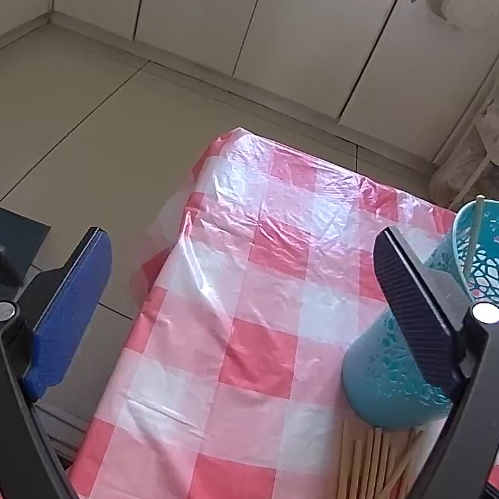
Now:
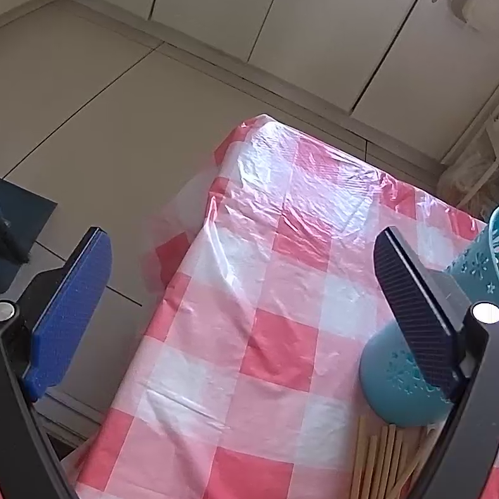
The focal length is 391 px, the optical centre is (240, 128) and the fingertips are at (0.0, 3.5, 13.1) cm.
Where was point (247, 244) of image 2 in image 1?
[222, 255]
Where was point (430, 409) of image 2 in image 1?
[412, 412]
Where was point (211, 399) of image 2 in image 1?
[190, 407]
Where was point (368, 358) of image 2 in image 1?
[349, 363]
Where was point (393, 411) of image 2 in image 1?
[376, 415]
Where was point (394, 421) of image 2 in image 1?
[379, 424]
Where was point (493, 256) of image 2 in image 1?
[456, 256]
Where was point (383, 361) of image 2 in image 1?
[362, 366]
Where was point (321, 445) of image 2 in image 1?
[303, 450]
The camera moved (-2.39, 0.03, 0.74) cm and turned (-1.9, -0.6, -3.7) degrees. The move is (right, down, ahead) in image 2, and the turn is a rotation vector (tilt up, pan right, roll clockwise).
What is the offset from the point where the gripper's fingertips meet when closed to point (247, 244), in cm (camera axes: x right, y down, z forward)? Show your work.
Match in image 1: (222, 255)
Lens distortion: too large to triangulate
Depth by eye ≈ 31.4 cm
Right of the camera ≈ 0.6 cm
Down from the camera ≈ 9.6 cm
From the fingertips = (right, down, depth) − fingertips = (0.6, 9.6, 31.4) − (0.0, 3.5, 13.1) = (0.6, 6.1, 18.3) cm
Between the fingers? no
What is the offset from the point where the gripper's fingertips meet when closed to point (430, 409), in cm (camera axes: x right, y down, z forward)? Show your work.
Match in image 1: (412, 412)
Lens distortion: too large to triangulate
Depth by eye ≈ 18.8 cm
Right of the camera ≈ 12.7 cm
Down from the camera ≈ 18.9 cm
From the fingertips = (right, down, depth) − fingertips = (12.7, 18.9, 18.8) − (0.0, 3.5, 13.1) = (12.7, 15.4, 5.7) cm
Between the fingers? no
